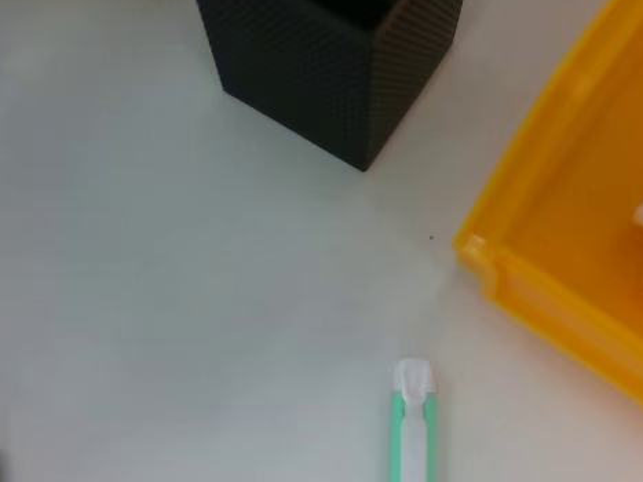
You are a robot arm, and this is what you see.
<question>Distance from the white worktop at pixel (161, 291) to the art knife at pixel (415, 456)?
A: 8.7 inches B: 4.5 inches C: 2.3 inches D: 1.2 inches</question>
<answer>B</answer>
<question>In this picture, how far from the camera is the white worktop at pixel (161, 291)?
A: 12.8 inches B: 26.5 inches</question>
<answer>A</answer>
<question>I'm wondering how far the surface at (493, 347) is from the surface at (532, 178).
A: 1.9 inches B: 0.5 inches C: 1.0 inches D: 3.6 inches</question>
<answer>D</answer>
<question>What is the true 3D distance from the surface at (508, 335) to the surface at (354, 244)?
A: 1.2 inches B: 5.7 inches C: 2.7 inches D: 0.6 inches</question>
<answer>C</answer>
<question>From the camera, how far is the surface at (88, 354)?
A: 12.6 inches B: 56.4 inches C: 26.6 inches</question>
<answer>A</answer>
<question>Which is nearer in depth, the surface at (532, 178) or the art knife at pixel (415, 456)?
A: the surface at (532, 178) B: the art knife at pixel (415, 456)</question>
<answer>A</answer>
